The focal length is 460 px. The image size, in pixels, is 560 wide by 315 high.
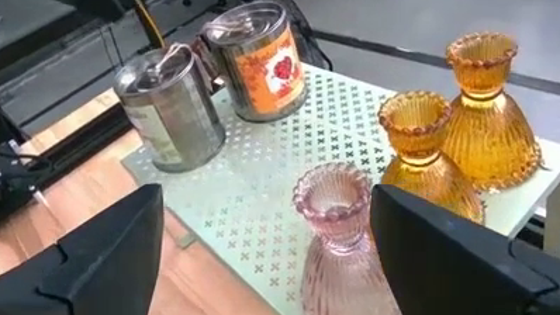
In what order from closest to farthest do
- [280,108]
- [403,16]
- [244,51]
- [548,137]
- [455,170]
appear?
[455,170] < [244,51] < [280,108] < [548,137] < [403,16]

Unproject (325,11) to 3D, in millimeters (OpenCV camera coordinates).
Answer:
(272, -882, 2741)

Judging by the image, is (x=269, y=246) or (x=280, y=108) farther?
(x=280, y=108)

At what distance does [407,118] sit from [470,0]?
2445 millimetres

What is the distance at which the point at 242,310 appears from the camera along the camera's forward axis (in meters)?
0.454

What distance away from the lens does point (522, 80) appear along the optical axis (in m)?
1.845

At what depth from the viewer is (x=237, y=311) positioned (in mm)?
454

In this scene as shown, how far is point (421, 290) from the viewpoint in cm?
9.0

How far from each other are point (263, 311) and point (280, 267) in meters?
0.154

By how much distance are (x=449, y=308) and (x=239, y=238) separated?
0.880ft

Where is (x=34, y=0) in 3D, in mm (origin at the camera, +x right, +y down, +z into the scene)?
(-612, -390, 1050)

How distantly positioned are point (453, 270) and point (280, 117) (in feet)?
1.190

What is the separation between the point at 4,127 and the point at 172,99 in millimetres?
780

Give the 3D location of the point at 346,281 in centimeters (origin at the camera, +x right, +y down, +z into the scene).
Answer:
(3.4, 6.4, 24.6)

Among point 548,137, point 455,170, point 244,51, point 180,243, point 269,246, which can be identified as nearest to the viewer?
point 455,170

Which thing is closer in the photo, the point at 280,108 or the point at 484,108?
the point at 484,108

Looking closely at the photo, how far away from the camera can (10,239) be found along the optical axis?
0.618 meters

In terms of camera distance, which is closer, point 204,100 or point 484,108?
point 484,108

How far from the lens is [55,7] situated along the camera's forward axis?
965 millimetres

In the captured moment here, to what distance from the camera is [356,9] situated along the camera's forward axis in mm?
2661

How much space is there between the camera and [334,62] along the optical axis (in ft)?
7.542

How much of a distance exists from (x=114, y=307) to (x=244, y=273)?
250mm

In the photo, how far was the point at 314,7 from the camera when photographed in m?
2.835
